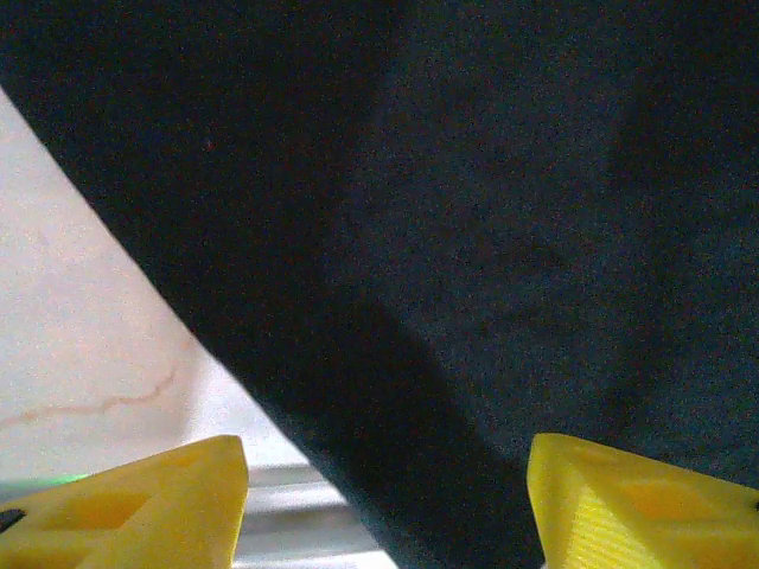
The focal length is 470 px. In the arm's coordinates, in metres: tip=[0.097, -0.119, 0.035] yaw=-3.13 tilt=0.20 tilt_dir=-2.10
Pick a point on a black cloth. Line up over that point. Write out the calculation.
Black cloth: pixel (454, 228)
Spot straight below the gripper: (377, 395)
Error right in the image ≈ 0.018 m
Error up in the image ≈ 0.042 m
Image right, in the arm's axes = (cos(yaw), sin(yaw)) = (cos(-3.13), sin(-3.13)) = (-1.000, -0.012)
Image up, in the arm's axes = (-sin(yaw), cos(yaw)) = (0.012, -1.000)
Move = error right × image right + error up × image up = 0.018 × (-1.000, -0.012) + 0.042 × (0.012, -1.000) = (-0.017, -0.042) m
Target = tip + move = (0.097, -0.119) + (-0.017, -0.042) = (0.080, -0.161) m
Length of the move = √((-0.017)² + (-0.042)²) = 0.045 m
Lined up before the move (within 0.02 m)? 0.045 ≥ 0.02, so no
